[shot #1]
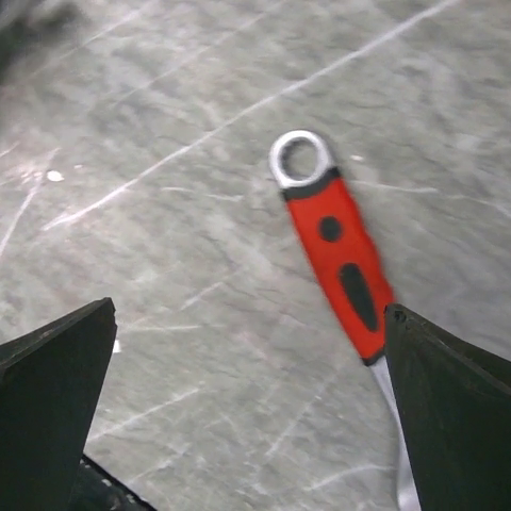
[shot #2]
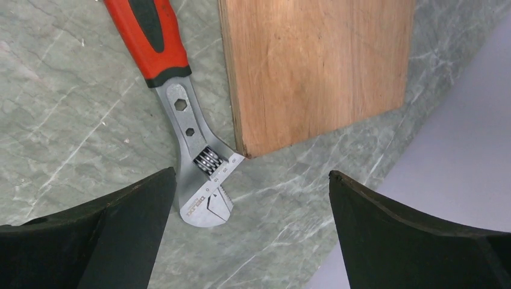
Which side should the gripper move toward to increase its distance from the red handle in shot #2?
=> right
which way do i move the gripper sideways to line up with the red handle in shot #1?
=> right
